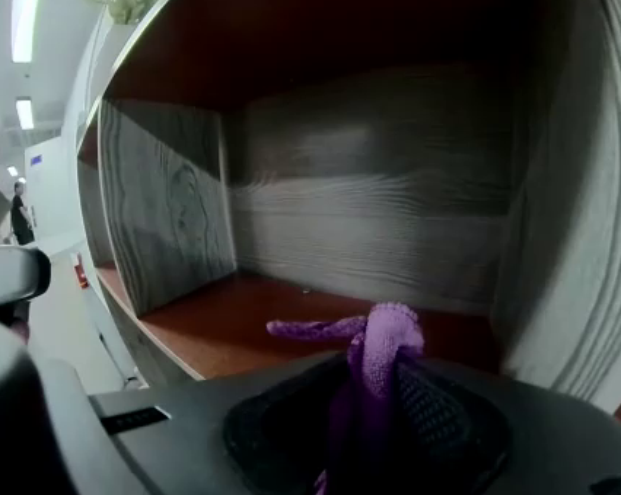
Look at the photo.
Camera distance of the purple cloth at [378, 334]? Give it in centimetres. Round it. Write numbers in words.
Ten centimetres.
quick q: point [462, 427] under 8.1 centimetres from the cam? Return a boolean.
True
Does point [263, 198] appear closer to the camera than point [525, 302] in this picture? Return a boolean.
False
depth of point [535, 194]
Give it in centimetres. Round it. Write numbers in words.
Seven centimetres.
